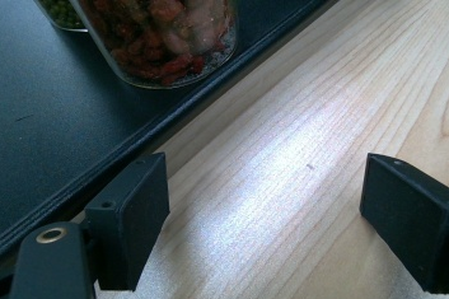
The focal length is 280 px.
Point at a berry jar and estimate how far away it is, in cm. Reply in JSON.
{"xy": [165, 40], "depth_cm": 10.6}
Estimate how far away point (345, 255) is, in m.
0.096
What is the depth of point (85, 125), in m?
0.118
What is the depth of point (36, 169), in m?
0.109
